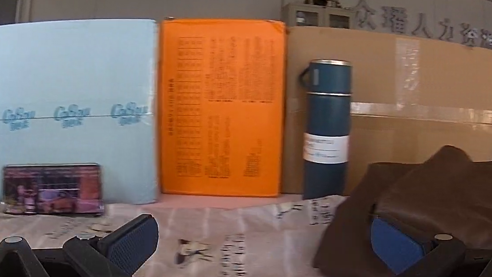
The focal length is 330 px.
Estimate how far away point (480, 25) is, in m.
4.351
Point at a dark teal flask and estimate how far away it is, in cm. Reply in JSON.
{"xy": [326, 130], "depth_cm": 45.3}
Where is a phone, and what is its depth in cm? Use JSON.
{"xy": [52, 188], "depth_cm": 40.1}
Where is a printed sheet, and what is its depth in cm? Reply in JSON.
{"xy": [228, 255], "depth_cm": 30.8}
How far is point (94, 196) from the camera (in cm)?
42.0
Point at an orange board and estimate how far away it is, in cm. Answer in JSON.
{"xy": [220, 107], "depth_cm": 51.8}
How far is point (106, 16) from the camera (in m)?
3.564
